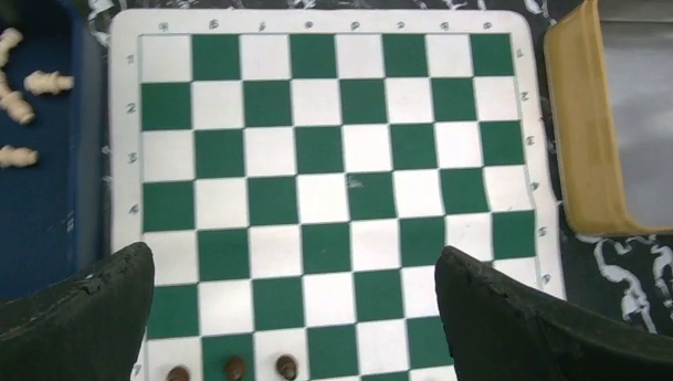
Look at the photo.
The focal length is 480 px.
Is the surface at column 649, row 160 more remote from the camera than the surface at column 188, row 193? (yes/no)
=> Yes
what is distance of the surface at column 535, row 225 to the camera
In cm, please.
=> 38.4
Length of the straight line joining the surface at column 188, row 193 and the surface at column 340, row 106? In cm, please.
=> 13.1
Distance between the surface at column 555, row 95 and the surface at column 56, row 237 please
In cm, please.
=> 39.5
Which object has the greater depth, the surface at column 56, row 237 or the surface at column 340, row 106?
=> surface at column 340, row 106
Please tell me the depth of the surface at column 555, row 95 as seen from the camera. In cm, please.
=> 40.3
What depth does the camera see the surface at column 196, row 213 at? In cm, please.
=> 33.3
The surface at column 649, row 160 from the surface at column 196, row 213, distance? In cm, please.
=> 36.8
